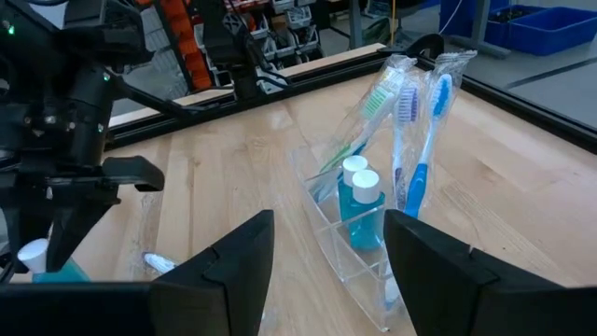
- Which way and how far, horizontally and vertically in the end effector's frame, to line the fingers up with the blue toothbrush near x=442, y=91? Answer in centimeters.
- right: 8.9 centimeters, up: 3.2 centimeters
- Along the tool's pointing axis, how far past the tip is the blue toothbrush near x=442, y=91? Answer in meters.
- about 0.120 meters
